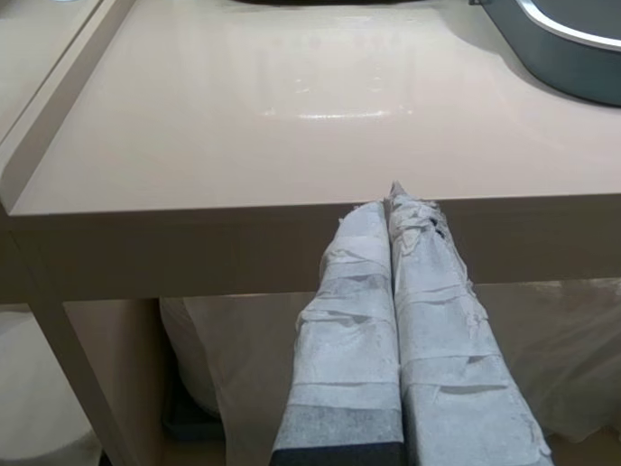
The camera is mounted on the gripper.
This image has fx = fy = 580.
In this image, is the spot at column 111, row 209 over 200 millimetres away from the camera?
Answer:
Yes
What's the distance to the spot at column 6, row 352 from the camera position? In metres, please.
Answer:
The camera is 0.855 metres from the spot at column 6, row 352.
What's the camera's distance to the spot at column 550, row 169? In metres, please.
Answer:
The spot at column 550, row 169 sits about 0.450 metres away.
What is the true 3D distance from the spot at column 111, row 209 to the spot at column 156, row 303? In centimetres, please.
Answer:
~35.8 centimetres
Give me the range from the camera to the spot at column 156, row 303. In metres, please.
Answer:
Roughly 0.768 metres.
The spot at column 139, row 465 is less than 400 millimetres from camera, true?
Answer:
No
